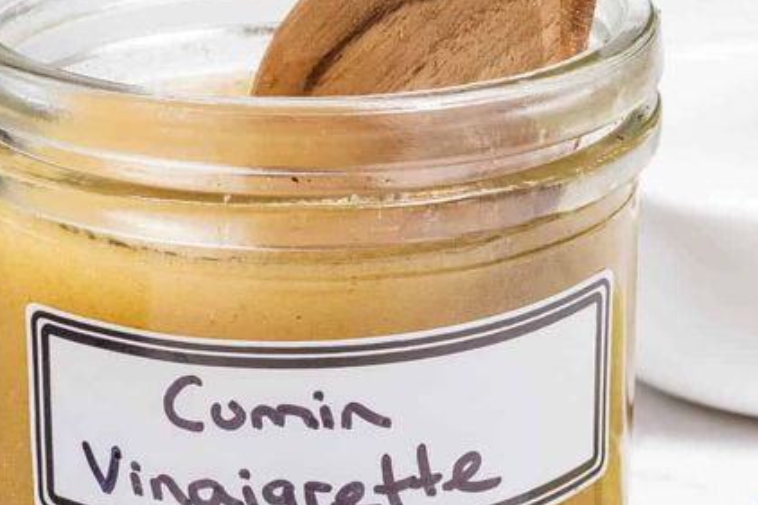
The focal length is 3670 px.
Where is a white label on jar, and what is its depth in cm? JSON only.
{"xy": [318, 430], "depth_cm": 44.2}
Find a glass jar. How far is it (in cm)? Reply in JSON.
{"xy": [286, 369], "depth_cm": 44.0}
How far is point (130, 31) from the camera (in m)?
0.512
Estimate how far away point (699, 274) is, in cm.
55.8
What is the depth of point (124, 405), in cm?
44.5
